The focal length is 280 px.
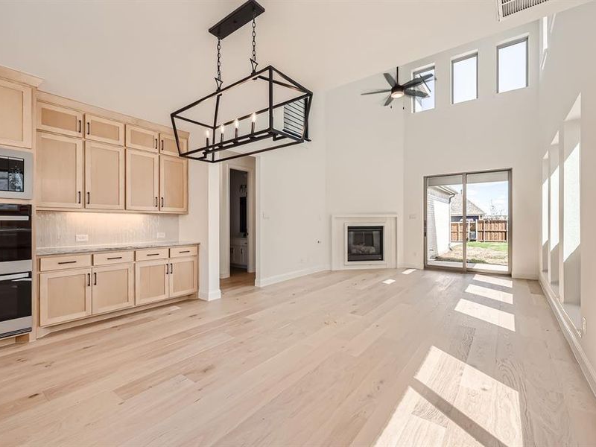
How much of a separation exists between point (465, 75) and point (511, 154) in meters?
2.23

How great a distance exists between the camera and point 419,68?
7.18 metres

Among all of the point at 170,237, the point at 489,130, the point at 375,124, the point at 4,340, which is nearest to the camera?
the point at 4,340

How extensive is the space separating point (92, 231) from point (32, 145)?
132 centimetres

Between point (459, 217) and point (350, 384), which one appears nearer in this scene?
point (350, 384)

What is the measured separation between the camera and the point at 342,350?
2623 mm

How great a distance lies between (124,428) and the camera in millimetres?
1668

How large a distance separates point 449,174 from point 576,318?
4.46 meters

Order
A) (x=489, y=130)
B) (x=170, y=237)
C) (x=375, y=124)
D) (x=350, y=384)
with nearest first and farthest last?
(x=350, y=384) → (x=170, y=237) → (x=489, y=130) → (x=375, y=124)

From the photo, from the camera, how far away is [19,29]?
2.39m

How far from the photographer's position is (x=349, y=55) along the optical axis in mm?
2527

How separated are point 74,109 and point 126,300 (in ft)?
7.81

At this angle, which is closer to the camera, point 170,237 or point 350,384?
point 350,384

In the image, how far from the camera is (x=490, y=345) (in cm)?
271

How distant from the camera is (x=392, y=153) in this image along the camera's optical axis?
23.8 feet

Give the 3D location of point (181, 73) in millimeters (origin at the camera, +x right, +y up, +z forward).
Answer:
(-1255, 1621, 3098)

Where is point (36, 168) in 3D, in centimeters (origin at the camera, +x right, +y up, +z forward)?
(-281, 59, 311)

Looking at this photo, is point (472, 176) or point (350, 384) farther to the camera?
point (472, 176)

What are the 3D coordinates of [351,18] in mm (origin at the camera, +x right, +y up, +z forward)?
(396, 1509, 2093)

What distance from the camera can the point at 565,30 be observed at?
3076 millimetres

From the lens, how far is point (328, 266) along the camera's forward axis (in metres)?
6.92

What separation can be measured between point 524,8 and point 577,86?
1435mm

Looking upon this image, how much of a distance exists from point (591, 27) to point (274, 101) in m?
3.14
